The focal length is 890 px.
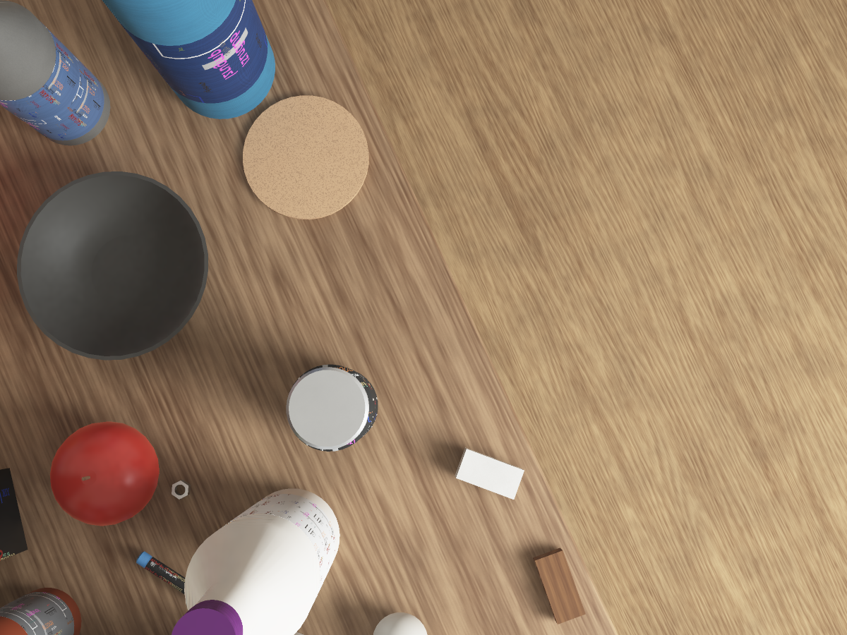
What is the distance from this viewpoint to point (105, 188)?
69.9cm

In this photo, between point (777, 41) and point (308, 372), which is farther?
point (777, 41)

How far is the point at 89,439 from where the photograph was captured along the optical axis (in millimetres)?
649

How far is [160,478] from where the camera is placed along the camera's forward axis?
70.9 centimetres

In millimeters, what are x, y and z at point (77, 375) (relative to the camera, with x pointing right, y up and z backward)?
(-279, -46, -715)

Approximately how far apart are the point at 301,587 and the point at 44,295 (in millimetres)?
339

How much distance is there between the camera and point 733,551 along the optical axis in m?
1.407

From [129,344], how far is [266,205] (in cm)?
15.5

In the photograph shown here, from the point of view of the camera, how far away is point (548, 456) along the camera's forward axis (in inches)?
55.74

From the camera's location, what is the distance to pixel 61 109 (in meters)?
0.662

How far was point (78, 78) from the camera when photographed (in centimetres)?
66.4

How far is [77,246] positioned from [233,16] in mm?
243

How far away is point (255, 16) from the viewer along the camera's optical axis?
64.4 cm

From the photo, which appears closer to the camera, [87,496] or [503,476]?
[87,496]

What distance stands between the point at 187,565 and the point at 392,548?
0.533ft

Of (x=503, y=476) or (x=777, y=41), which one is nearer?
(x=503, y=476)

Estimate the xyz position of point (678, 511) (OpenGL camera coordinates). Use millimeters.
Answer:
(406, -309, -1411)
